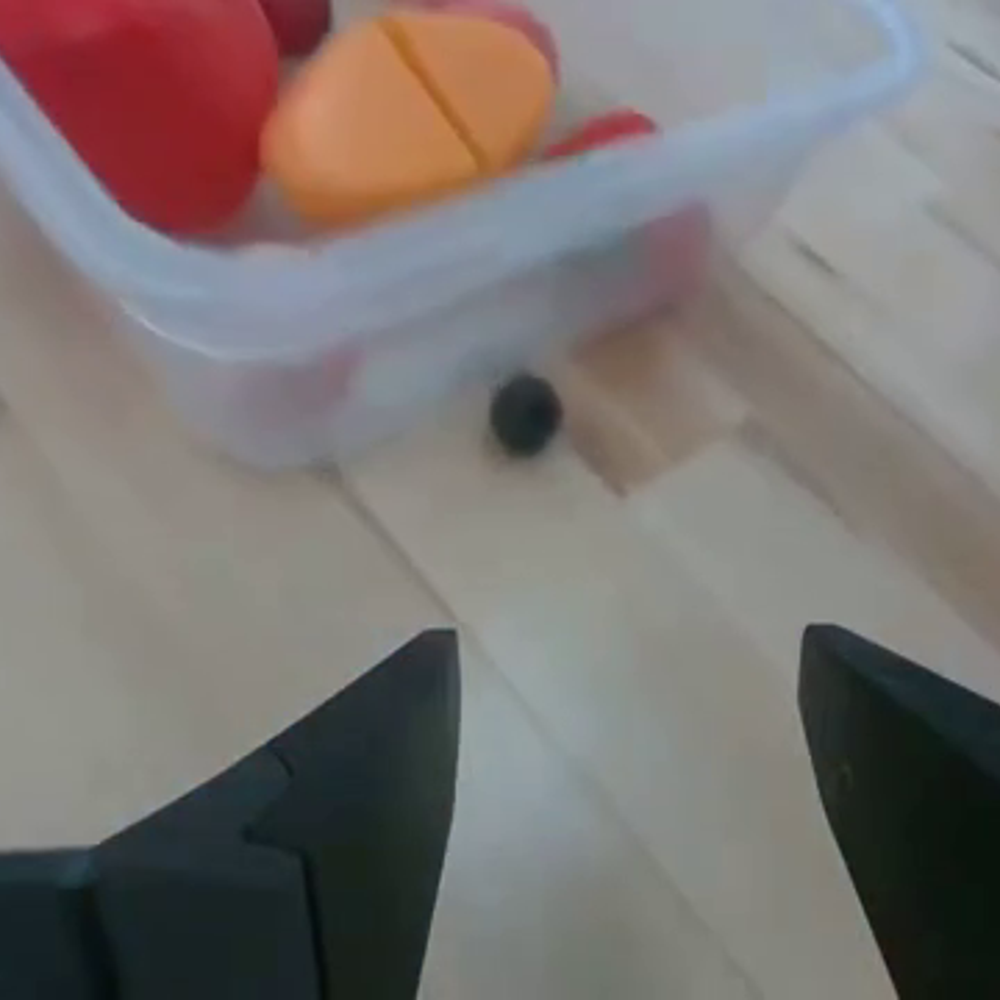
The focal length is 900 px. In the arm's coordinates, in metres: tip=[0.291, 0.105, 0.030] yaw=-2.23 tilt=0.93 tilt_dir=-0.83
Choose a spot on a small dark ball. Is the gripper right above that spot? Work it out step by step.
Small dark ball: pixel (529, 406)
Spot straight below the gripper: (539, 774)
Offset right in the picture ≈ -0.005 m
Offset up in the picture ≈ 0.073 m
Picture right, in the arm's axes = (cos(yaw), sin(yaw)) = (cos(-2.23), sin(-2.23)) = (-0.612, -0.790)
Picture up, in the arm's axes = (-sin(yaw), cos(yaw)) = (0.790, -0.612)
Move = offset right * picture right + offset up * picture up = -0.005 * (-0.612, -0.790) + 0.073 * (0.790, -0.612) = (0.061, -0.041) m
Goal = tip + move = (0.291, 0.105) + (0.061, -0.041) = (0.352, 0.064) m
Length of the move = sqrt(0.061^2 + (-0.041)^2) = 0.073 m
Lined up (within 0.02 m)? 0.073 >= 0.02, so no
